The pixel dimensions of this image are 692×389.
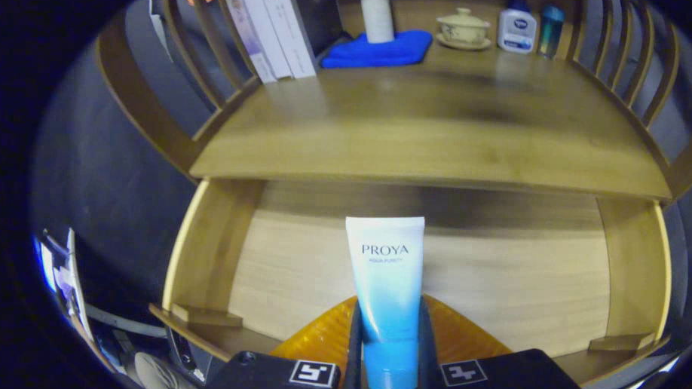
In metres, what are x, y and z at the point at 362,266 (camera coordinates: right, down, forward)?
(0.007, 0.042, 0.120)

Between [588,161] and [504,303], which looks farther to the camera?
[504,303]

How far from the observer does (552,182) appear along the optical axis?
4.95 inches

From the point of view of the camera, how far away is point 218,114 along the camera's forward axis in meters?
0.275

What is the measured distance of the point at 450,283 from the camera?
21.2 cm

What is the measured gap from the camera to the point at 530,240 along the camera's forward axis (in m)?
0.207

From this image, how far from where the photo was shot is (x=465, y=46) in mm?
264

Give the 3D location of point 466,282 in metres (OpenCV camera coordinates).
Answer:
(0.117, 0.102, 0.207)

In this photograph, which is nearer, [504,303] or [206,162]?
[504,303]

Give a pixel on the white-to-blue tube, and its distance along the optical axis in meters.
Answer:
(386, 290), 0.118 meters

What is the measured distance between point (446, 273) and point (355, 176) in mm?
149

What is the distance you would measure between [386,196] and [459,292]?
155 mm

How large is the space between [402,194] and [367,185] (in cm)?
4.8

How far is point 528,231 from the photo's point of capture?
0.213 meters

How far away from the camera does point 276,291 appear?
258 millimetres

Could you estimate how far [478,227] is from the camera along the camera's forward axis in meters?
0.237

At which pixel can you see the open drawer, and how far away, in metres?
(267,259), 0.286 metres

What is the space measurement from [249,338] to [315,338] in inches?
7.37
